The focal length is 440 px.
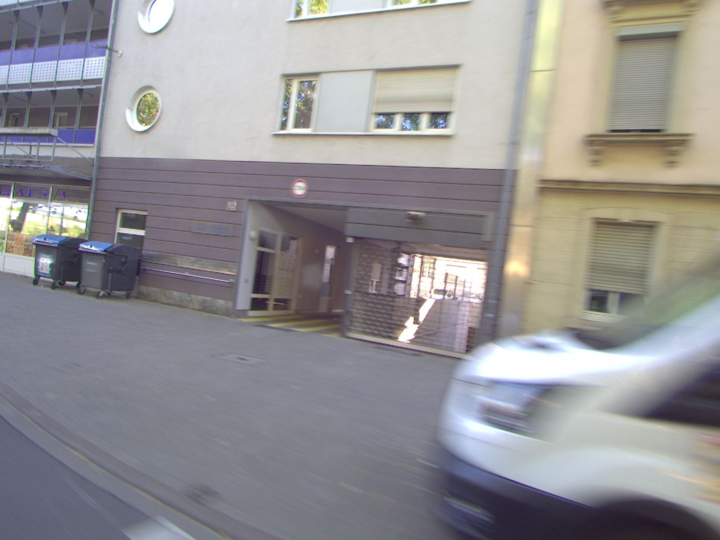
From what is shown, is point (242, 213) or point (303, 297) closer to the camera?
point (242, 213)

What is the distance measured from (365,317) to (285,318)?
3622 millimetres

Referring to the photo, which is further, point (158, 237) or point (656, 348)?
point (158, 237)

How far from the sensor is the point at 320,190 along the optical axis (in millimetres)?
10516

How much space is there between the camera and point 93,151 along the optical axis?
13633 mm

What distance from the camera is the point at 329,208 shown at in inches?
424

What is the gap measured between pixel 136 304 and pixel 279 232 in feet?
13.7

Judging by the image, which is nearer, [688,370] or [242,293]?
[688,370]

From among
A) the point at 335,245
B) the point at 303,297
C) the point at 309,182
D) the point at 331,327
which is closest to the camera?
the point at 309,182

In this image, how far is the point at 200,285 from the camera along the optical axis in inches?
462

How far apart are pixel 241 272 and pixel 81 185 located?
6498 millimetres

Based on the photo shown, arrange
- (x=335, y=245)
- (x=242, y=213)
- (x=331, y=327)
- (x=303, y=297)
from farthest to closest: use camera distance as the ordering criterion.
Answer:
(x=335, y=245) > (x=303, y=297) > (x=331, y=327) > (x=242, y=213)

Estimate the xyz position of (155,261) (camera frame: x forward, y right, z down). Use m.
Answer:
(12.42, -5.69, -0.23)

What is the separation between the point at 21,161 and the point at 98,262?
19.9 ft

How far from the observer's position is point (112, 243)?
1310 centimetres

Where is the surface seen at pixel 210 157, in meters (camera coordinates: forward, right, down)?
(11.90, -3.97, -2.87)

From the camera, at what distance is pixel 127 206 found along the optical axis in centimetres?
1297

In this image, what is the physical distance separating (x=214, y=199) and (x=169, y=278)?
2.46 meters

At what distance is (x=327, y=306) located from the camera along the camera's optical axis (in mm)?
16300

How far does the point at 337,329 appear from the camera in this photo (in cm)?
1194

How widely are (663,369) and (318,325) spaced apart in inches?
420

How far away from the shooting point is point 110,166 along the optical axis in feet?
43.7

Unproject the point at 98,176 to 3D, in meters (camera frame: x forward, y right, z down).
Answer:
(13.45, -7.84, -2.69)
